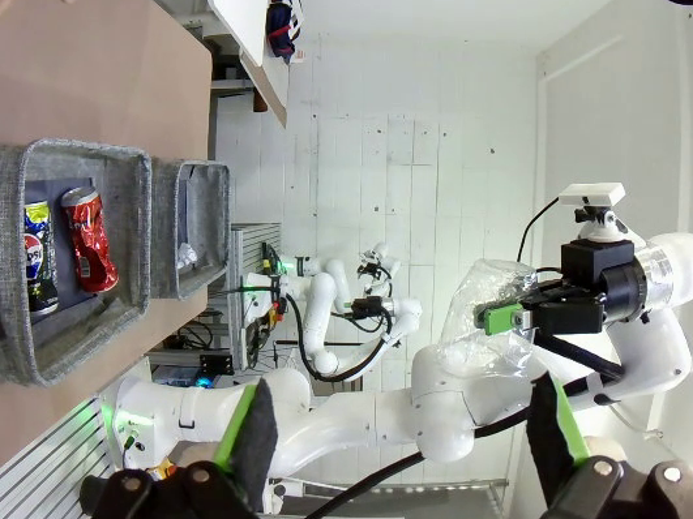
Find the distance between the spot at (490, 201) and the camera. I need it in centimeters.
From where the picture was taken, the spot at (490, 201) is about 348.7 cm away.
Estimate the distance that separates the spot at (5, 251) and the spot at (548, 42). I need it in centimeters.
As the crow flies, the spot at (5, 251) to the spot at (548, 42) is 356.4 cm.
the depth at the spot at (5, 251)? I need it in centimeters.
From where the picture was taken, the spot at (5, 251) is about 31.9 cm away.
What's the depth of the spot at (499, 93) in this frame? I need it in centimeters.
From where the picture was taken, the spot at (499, 93) is about 335.4 cm away.
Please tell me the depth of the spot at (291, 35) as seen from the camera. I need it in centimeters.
The distance between the lens and the spot at (291, 35) is 232.2 cm.
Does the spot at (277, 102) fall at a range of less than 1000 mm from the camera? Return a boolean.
False
